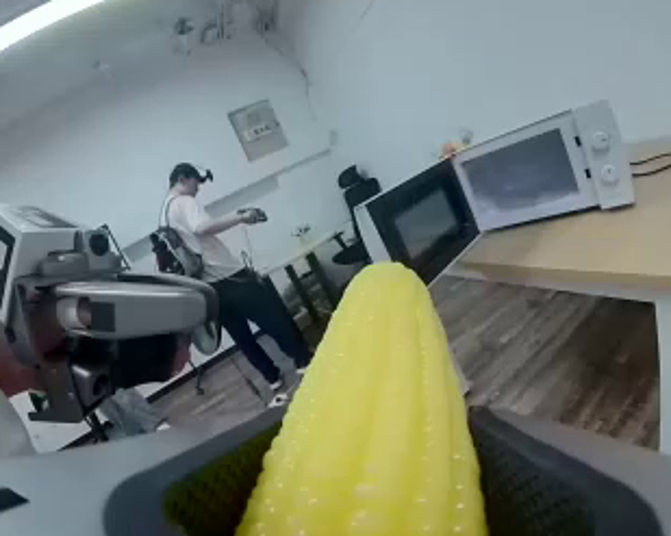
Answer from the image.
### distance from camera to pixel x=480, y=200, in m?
0.84

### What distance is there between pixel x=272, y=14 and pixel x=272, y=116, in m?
1.13

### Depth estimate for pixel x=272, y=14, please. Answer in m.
2.90

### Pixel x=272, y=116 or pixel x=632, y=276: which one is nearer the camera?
pixel x=632, y=276

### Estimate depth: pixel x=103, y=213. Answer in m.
2.70

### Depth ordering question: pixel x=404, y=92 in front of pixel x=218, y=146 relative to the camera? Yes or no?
yes

